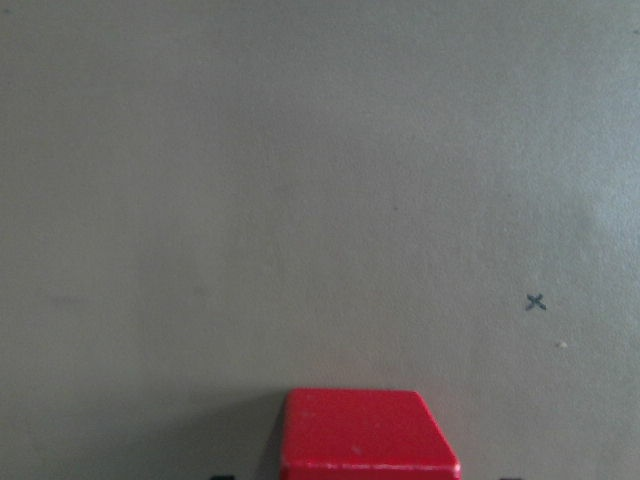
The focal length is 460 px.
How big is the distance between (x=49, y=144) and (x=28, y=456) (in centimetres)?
11.9

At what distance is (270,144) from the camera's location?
0.562ft

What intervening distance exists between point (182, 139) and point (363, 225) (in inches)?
2.92

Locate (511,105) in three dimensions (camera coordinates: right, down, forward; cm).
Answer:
(7.1, -5.0, 17.3)

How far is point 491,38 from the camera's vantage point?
0.560 ft

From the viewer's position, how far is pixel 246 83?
169 mm

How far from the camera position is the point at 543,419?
0.18 m

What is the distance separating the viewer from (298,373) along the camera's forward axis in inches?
7.01

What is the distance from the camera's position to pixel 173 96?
0.17 metres

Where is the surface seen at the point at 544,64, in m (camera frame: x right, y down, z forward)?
(0.083, -0.065, 0.172)

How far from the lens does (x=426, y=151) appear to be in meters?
0.17

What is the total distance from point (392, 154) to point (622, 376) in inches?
4.98

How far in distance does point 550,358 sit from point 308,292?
0.10 m

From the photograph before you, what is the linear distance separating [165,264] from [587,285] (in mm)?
162

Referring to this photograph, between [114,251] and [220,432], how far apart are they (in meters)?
0.08

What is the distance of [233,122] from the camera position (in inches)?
6.70

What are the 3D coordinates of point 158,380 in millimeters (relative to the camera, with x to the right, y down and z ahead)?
(-62, 54, 176)

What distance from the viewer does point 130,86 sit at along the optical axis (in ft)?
0.55
